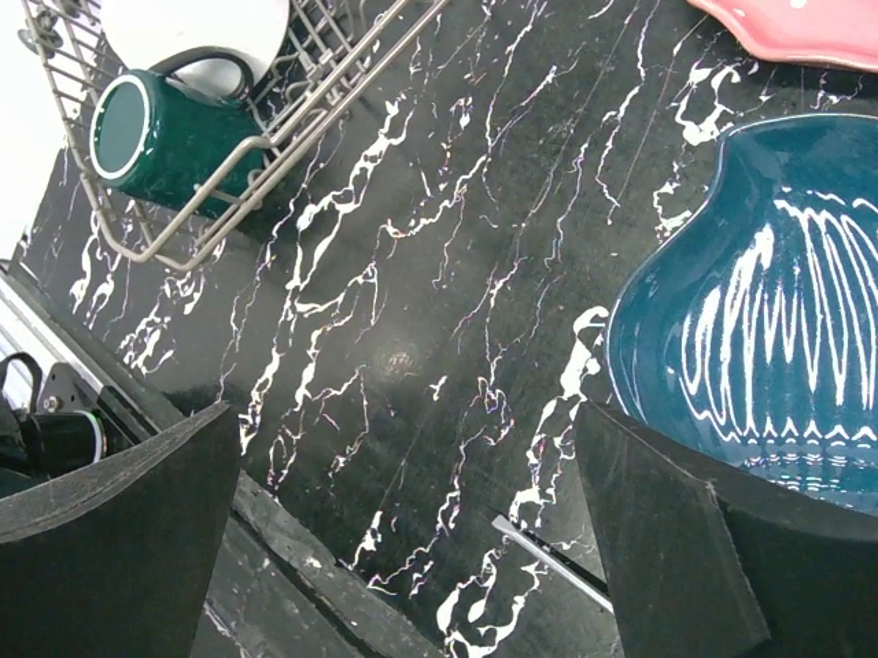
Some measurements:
How far is it, along the gripper's heading, from the fingertips to the pink dotted plate @ (870, 34) (meters)? -> 0.177 metres ahead.
The pink dotted plate @ (870, 34): left or right of the hand? -> Should be right.
How far must the jaws travel forward to reach the level of the dish rack @ (349, 61) (meters)? -> It's 0.246 metres.
Must the end effector translate rightward to align with the dish rack @ (349, 61)? True or false? -> false
